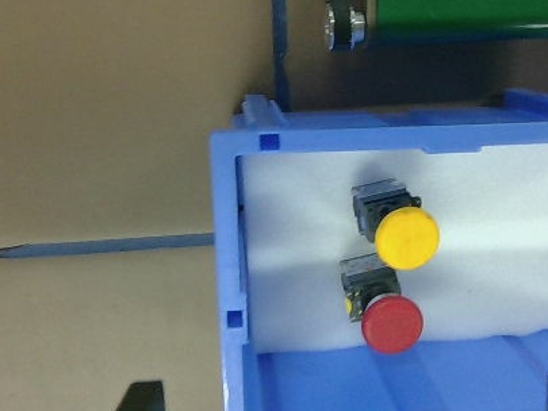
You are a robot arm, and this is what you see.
Query: Point x=389, y=235 is how far from point x=137, y=54?
a) 20.6 centimetres
b) 36.7 centimetres
Result: a
Query: the camera and point x=207, y=45 less than 90 centimetres apart?
a) Yes
b) No
Result: a
Query: Depth reading at point x=137, y=54?
a) 21.1 centimetres
b) 42.4 centimetres
Result: b
Query: How far does the camera sit from point x=389, y=235?
a) 19.3 centimetres
b) 27.1 centimetres
c) 53.4 centimetres
d) 38.0 centimetres
Result: d
Query: Less than 32 centimetres from the camera: is that where point x=209, y=160 is?
a) No
b) Yes
Result: a
